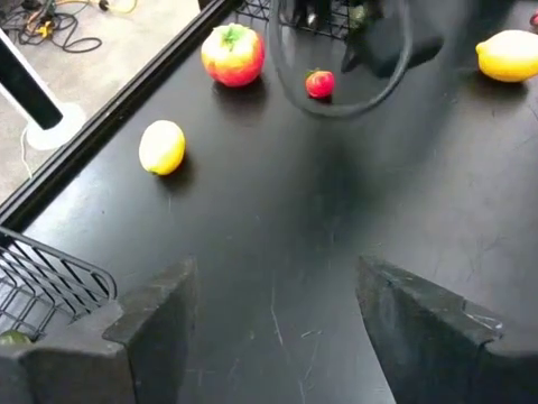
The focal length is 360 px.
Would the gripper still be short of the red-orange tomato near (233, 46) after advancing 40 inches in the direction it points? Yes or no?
no
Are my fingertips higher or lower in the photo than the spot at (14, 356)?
In the photo, the fingertips appear higher than the spot at (14, 356).
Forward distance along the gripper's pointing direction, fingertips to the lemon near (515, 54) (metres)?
Roughly 0.331 metres.
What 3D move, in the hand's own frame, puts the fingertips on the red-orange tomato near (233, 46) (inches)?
Move the gripper 1.0 inches left, 3.4 inches up and 15.2 inches forward.
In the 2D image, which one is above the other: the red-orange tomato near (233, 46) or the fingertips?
The red-orange tomato near (233, 46) appears above the fingertips in the 2D image.
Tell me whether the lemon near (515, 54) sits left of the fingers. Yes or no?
no
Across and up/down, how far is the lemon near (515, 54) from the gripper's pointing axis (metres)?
To line the gripper up with the lemon near (515, 54) in its own frame, it should move 0.284 metres right and 0.076 metres up.
